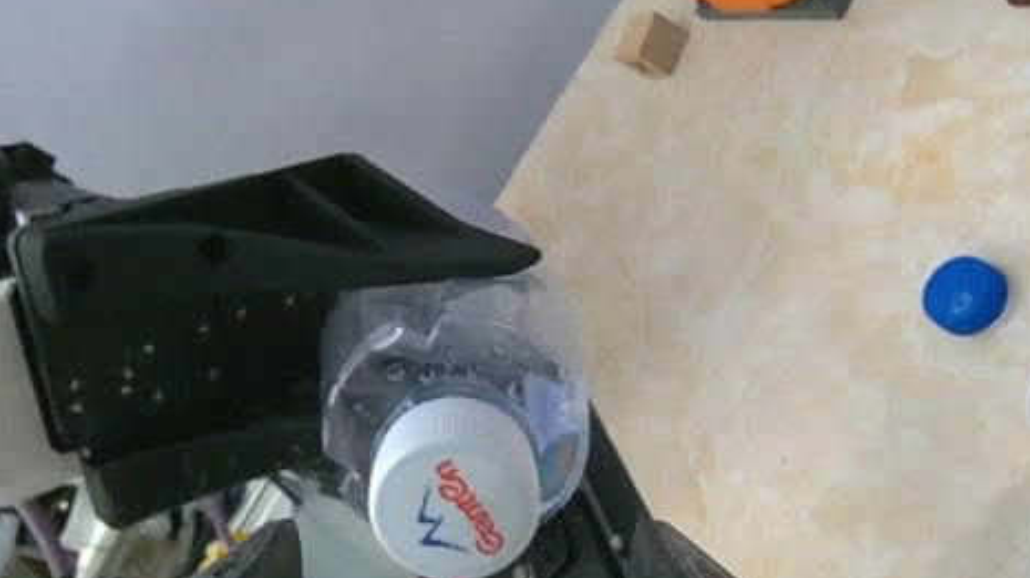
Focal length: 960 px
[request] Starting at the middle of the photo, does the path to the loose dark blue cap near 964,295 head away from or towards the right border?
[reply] towards
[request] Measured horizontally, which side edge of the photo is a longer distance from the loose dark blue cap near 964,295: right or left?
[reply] left
